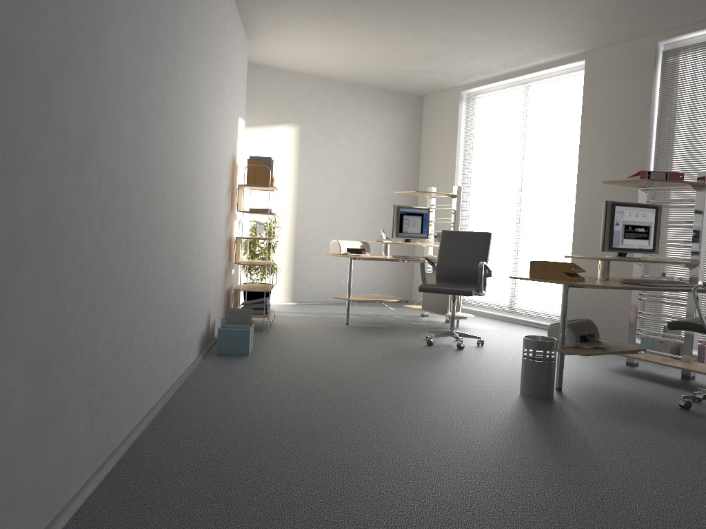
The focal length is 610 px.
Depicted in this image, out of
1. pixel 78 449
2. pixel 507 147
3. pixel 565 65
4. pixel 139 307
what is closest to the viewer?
pixel 78 449

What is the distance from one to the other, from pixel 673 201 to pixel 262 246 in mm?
4721

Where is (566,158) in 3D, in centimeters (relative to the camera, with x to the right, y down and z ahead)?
(240, -119, 689)

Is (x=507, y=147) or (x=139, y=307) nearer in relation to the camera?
(x=139, y=307)

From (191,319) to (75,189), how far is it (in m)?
2.21

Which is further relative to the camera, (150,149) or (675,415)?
(675,415)

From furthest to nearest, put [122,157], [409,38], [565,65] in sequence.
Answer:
[565,65] > [409,38] > [122,157]

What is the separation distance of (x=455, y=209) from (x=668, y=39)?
2618 millimetres

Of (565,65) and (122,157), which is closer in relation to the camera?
(122,157)

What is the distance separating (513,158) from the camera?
24.9 feet

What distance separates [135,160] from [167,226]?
27.9 inches

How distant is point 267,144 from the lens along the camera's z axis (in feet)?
25.2

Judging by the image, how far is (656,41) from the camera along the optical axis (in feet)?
19.0

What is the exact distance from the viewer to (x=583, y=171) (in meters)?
6.46

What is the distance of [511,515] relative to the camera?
2.19 m

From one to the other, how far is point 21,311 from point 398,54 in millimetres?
5921

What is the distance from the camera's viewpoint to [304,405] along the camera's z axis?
343 cm

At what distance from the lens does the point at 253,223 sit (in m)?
7.67

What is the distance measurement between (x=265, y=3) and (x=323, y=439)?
13.6 feet

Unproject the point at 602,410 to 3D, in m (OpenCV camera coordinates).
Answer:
(1.48, 0.87, 3.63)

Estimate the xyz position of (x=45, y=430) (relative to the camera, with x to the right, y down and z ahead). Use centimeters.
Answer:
(-93, 50, 185)

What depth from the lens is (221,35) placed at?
4819 mm

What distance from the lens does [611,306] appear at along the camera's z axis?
20.2 feet
